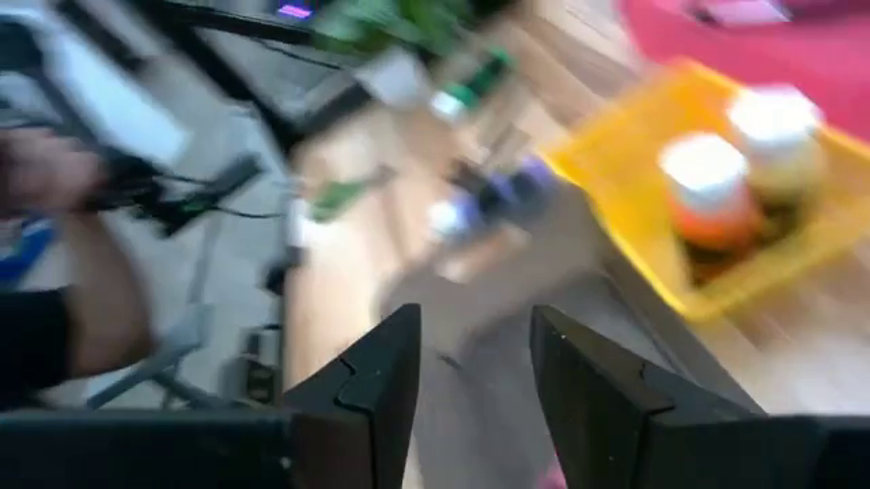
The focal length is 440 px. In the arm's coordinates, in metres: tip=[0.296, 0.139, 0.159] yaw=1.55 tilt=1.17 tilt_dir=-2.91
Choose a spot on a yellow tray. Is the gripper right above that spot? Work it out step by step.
Yellow tray: at (628, 152)
Spot straight below the gripper: (635, 485)
Error right in the picture ≈ 0.062 m
Error up in the picture ≈ 0.204 m
Picture right, in the arm's axes = (cos(yaw), sin(yaw)) = (cos(1.55), sin(1.55)) = (0.021, 1.000)
Picture up, in the arm's axes = (-sin(yaw), cos(yaw)) = (-1.000, 0.021)
Move = error right * picture right + error up * picture up = 0.062 * (0.021, 1.000) + 0.204 * (-1.000, 0.021) = (-0.203, 0.066) m
New position = tip + move = (0.296, 0.139) + (-0.203, 0.066) = (0.093, 0.205) m
Distance to move = sqrt((-0.203)^2 + 0.066^2) = 0.213 m
Lined up (within 0.02 m)? 0.213 >= 0.02, so no
